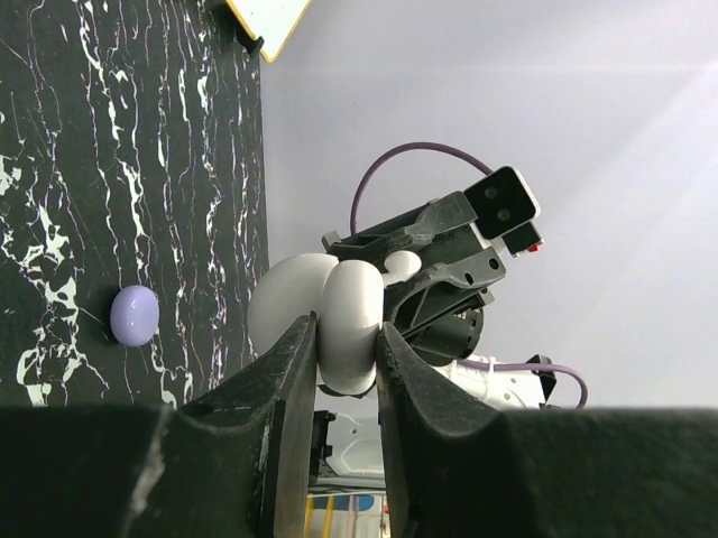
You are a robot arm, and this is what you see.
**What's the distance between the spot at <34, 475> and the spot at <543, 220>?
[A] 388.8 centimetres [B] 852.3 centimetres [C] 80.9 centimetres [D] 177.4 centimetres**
[C]

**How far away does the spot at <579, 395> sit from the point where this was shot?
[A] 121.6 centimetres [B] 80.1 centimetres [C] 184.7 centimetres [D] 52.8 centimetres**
[B]

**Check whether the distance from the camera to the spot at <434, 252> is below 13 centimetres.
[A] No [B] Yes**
[A]

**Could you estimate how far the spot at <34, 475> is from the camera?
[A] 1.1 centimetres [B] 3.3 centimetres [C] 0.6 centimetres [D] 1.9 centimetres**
[B]

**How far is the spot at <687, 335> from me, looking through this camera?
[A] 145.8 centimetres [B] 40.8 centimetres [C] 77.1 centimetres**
[C]

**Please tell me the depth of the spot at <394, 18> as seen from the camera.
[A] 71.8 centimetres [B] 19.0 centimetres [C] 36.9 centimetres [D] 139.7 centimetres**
[A]

